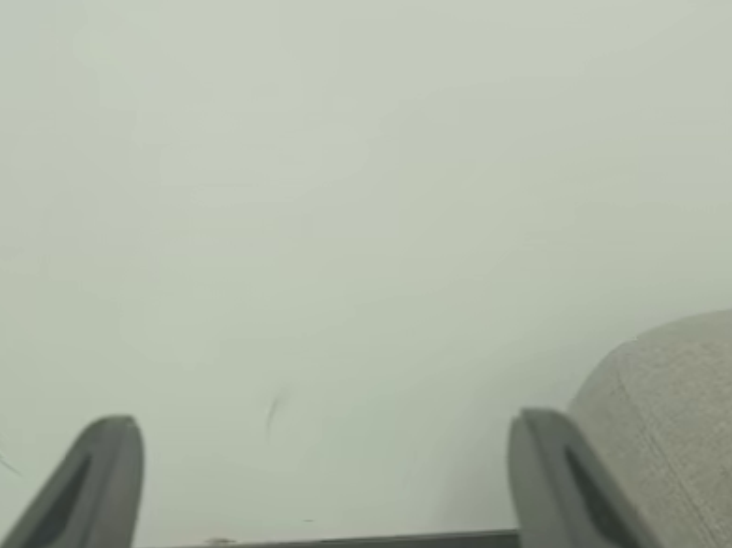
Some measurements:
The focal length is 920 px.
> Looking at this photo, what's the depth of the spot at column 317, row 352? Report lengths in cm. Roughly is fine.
81 cm
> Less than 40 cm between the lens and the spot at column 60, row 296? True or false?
false
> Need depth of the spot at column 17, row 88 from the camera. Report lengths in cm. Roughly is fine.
72 cm
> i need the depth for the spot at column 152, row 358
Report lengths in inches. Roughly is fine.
32 in
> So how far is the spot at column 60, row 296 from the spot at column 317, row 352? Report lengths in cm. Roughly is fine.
23 cm
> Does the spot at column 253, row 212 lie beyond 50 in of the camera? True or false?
false
